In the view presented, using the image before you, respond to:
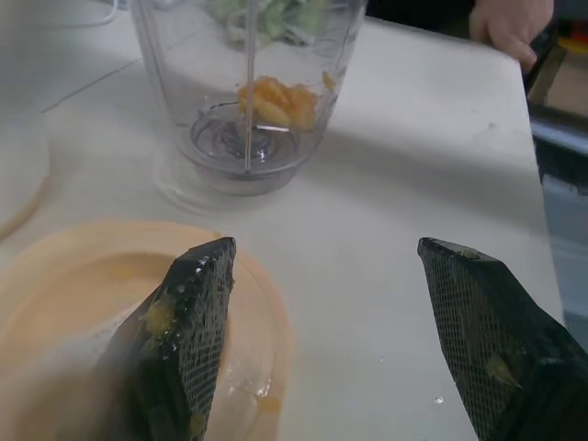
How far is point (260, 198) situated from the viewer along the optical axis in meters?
0.233

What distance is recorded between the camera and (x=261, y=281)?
165 millimetres

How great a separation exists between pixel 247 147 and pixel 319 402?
0.134 meters

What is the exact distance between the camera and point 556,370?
0.181 ft

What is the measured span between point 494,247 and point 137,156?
9.65 inches

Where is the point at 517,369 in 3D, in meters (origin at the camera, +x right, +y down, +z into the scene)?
(0.037, 0.025, 0.059)

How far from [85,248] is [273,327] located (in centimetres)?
9.3

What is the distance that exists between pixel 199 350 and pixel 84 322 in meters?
0.098

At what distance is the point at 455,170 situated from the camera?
0.939 feet

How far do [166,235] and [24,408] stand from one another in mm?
86

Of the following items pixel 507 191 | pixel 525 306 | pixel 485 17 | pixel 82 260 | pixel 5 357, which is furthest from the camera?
pixel 485 17

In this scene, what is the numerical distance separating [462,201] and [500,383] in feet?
0.709

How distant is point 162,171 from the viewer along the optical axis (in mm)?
241

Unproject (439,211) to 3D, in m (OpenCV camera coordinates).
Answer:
(0.099, -0.006, 0.245)

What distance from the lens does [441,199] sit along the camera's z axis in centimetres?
25.6

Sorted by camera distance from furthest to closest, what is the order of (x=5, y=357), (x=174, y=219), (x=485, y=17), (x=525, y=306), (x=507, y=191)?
(x=485, y=17)
(x=507, y=191)
(x=174, y=219)
(x=5, y=357)
(x=525, y=306)

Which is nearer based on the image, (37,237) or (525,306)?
(525,306)

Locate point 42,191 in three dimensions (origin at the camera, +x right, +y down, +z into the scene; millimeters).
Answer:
(-142, -17, 201)

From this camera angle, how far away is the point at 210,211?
22.0 cm

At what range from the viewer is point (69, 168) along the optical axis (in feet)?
0.757

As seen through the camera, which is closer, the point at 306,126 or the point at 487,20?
the point at 306,126

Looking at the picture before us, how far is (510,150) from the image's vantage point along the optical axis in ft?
1.067

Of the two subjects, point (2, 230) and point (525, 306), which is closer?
point (525, 306)
